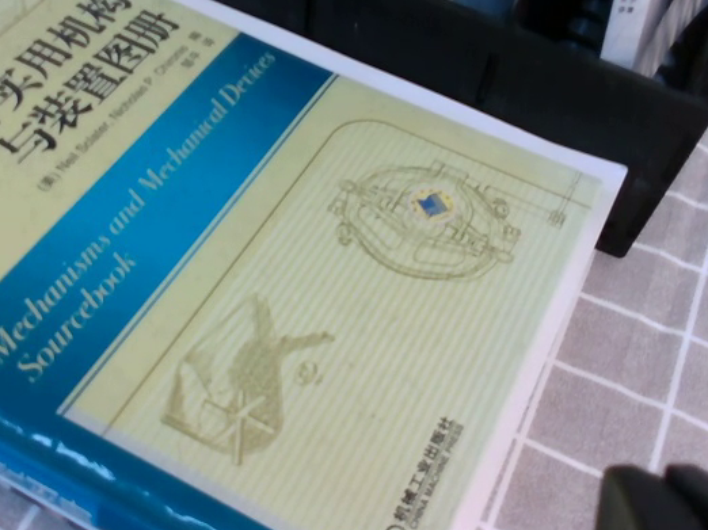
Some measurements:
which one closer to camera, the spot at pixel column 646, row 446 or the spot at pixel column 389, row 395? The spot at pixel column 389, row 395.
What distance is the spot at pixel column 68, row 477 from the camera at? About 0.234 m.
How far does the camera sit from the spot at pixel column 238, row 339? About 0.260 m.
